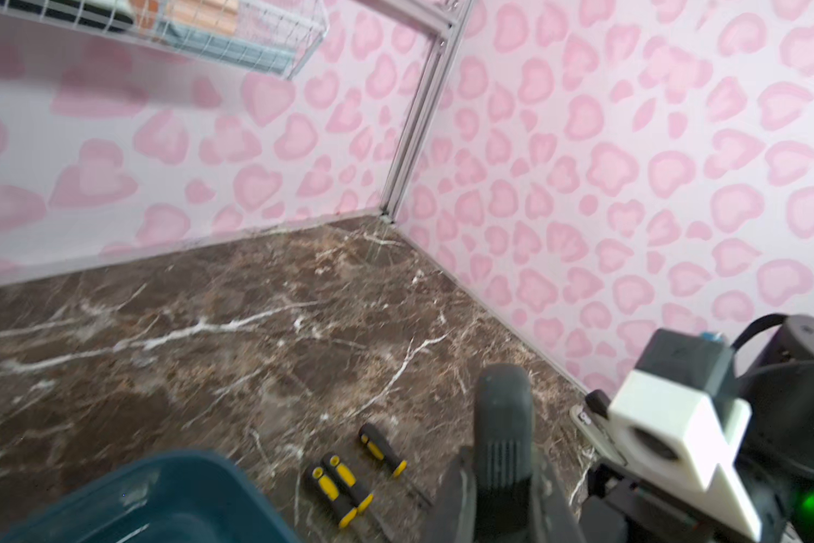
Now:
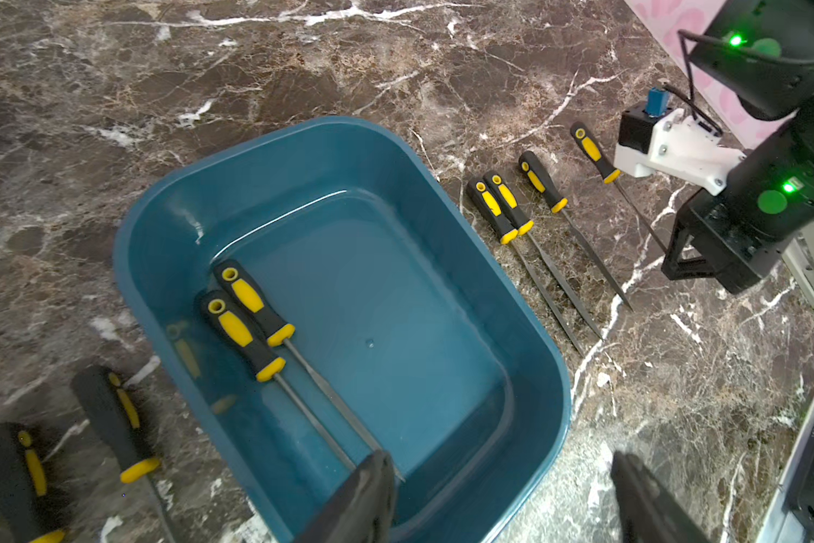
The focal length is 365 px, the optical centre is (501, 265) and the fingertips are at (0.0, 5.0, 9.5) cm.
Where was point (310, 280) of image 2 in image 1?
out of view
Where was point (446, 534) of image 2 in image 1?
out of view
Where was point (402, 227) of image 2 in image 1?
out of view
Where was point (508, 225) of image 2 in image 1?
[347, 505]
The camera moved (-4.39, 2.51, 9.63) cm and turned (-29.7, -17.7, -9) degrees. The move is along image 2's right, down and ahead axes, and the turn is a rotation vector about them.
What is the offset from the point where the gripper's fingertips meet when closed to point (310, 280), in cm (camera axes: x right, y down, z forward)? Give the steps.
Same point in image 1: out of view, so can't triangulate
Depth ~ 25.8 cm
Right of the camera = (x - centre x) * depth / focal length = (310 - 501) * 25.8 / 365 = -13.5 cm
Down from the camera = (y - centre y) * depth / focal length = (280 - 265) * 25.8 / 365 = 1.1 cm
Offset = (right, down, depth) - fingertips = (-13.5, 1.1, 25.8) - (0.0, 5.0, 9.5) = (-13.5, -3.9, 16.3) cm
Would the fingertips close on that exact spot? no
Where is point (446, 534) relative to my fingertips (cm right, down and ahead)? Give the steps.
Same point in image 1: out of view, so can't triangulate
Depth ~ 21.3 cm
Right of the camera ~ -3.2 cm
Down from the camera ~ 14.7 cm
Offset = (right, down, depth) - fingertips = (-3.2, 14.7, 21.3) - (0.0, 5.0, 9.5) = (-3.2, 9.7, 11.8) cm
Would the fingertips close on that exact spot? no
